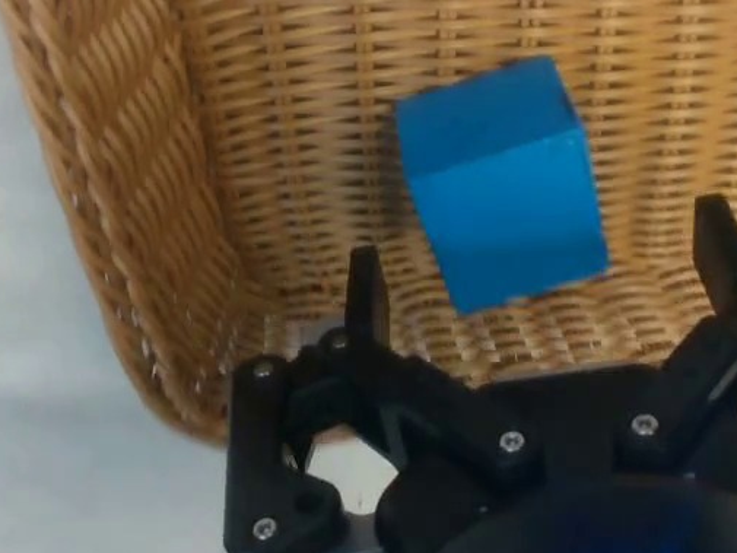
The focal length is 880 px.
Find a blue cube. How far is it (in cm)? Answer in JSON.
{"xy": [502, 180], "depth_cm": 24.1}
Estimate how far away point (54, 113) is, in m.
0.219
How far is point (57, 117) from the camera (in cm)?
22.0
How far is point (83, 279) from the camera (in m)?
0.330
